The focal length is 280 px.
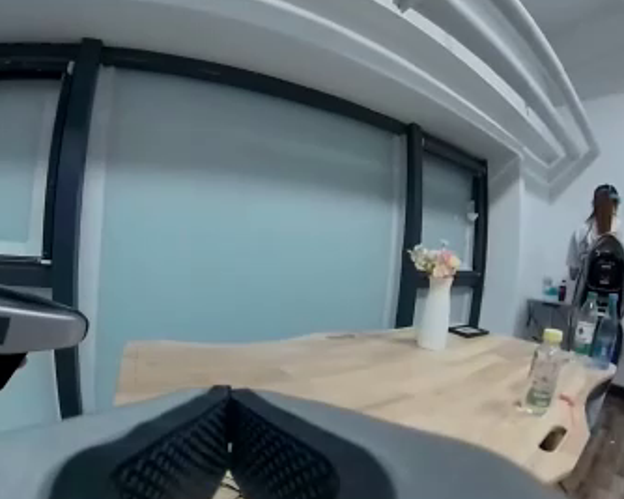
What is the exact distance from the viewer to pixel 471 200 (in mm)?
2170

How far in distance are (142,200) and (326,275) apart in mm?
920

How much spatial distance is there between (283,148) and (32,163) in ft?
3.505

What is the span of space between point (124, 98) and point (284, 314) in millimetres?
1181

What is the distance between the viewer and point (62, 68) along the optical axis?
2.160 ft

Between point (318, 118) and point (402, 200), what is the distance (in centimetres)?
70.0

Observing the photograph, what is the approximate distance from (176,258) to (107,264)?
0.275 metres

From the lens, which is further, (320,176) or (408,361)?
(320,176)

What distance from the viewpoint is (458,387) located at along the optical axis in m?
0.652

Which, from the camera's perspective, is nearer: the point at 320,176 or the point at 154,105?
the point at 154,105

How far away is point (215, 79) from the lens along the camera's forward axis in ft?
3.417

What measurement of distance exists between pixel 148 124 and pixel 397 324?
163.9cm

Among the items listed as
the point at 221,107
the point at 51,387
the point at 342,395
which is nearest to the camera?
the point at 342,395

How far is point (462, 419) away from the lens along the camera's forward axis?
0.508m

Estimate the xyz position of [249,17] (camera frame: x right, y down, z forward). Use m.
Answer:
(-0.165, -0.803, 0.803)

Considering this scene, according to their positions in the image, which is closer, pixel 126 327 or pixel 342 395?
pixel 342 395

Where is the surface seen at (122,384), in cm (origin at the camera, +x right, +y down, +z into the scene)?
(-36.3, 27.8, 44.3)

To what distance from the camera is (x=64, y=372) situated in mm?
699

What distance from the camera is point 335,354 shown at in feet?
2.683

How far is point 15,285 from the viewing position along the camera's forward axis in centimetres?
61.4

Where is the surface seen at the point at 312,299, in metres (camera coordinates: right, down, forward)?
(0.009, 0.245, 1.391)

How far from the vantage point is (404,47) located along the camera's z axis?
1214 mm

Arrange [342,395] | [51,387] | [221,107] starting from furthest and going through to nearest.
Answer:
1. [221,107]
2. [51,387]
3. [342,395]
